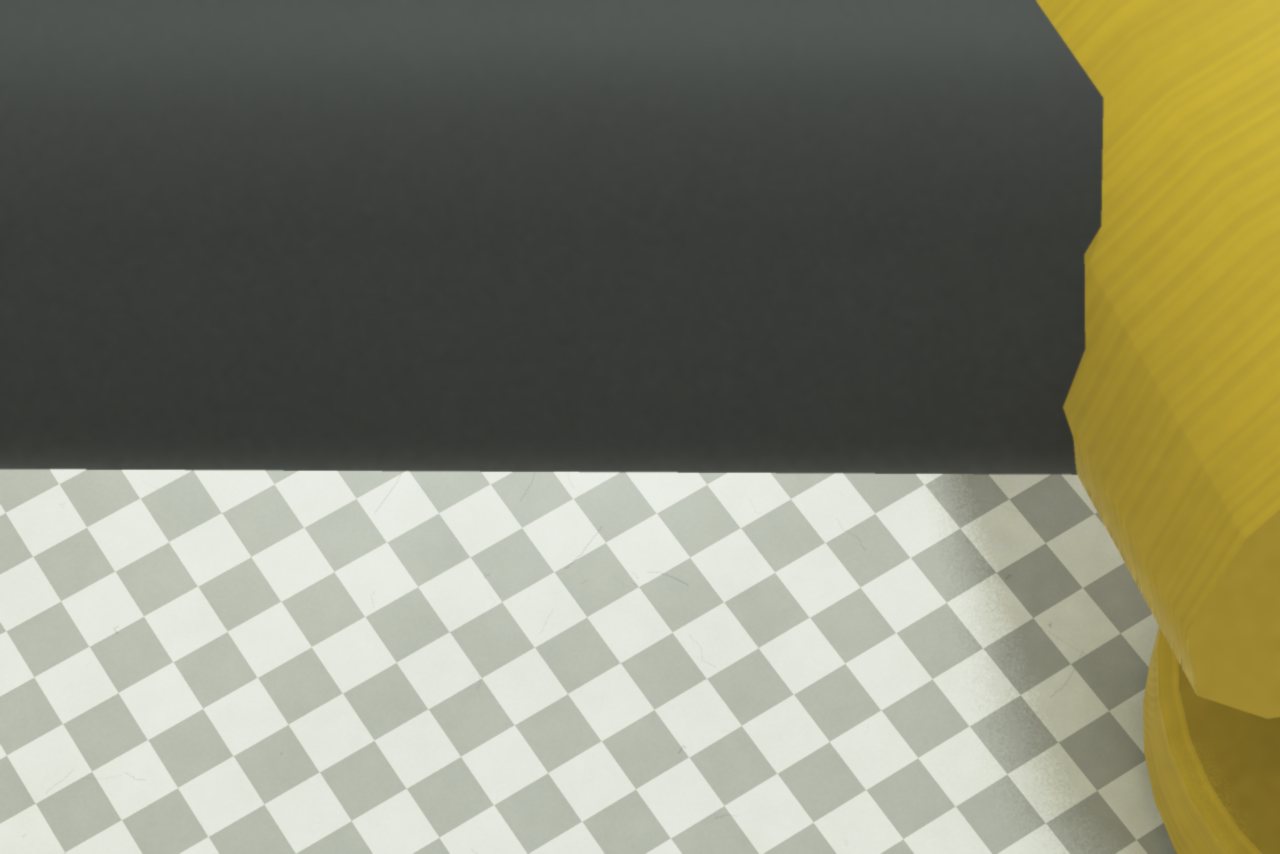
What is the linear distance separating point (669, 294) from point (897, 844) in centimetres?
27.1

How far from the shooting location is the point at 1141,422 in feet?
1.429

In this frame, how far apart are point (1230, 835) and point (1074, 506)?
0.108 meters

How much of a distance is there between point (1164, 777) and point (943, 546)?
84 mm

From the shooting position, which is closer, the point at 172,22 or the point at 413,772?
the point at 172,22

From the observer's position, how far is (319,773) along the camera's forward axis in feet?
2.316

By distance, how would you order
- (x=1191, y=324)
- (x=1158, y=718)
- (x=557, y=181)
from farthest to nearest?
(x=1158, y=718) → (x=557, y=181) → (x=1191, y=324)

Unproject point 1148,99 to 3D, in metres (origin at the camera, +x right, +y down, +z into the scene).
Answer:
(0.072, -0.046, 0.435)

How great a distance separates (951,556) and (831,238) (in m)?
0.295

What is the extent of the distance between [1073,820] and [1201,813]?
0.041m

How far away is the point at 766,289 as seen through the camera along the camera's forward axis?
1.479 ft

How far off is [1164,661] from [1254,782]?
0.114ft

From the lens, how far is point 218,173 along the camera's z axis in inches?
18.23

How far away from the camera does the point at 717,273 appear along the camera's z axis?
1.480 ft

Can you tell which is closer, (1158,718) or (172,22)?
(172,22)

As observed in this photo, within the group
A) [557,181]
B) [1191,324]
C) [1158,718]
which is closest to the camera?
[1191,324]

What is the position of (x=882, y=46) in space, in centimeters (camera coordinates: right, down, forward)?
(3.5, -5.6, 45.1)

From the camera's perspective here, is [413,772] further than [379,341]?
Yes

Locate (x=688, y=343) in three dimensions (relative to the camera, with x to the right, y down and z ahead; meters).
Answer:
(0.007, -0.012, 0.456)

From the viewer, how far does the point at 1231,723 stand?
66.9cm

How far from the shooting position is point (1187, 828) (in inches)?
26.55

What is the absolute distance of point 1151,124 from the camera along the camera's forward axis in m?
0.434

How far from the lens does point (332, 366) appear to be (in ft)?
1.536
